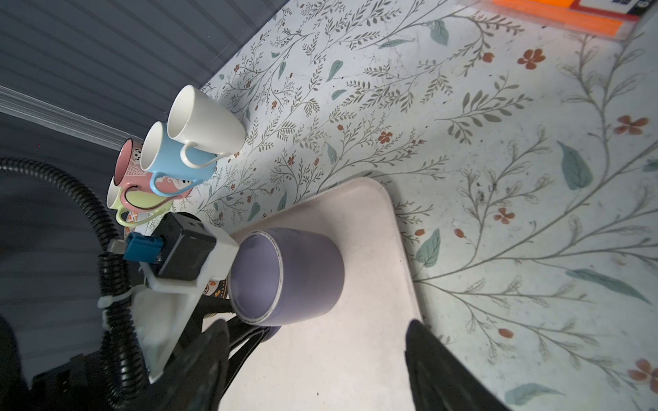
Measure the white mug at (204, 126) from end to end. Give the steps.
Actual span ≈ 9.8 cm
Edge pixels: (181, 159), (220, 105)
Span in the image = √((220 − 181)² + (159 − 105)²) = 67 px
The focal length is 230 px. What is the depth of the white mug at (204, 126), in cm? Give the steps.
Depth = focal length × actual span / span in the image = 230 × 9.8 / 67 = 33.6 cm
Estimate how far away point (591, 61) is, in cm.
16.8
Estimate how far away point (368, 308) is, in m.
0.222
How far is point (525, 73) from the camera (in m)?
0.190
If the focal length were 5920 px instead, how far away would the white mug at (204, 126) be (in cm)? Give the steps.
Depth = focal length × actual span / span in the image = 5920 × 9.8 / 67 = 865.9 cm
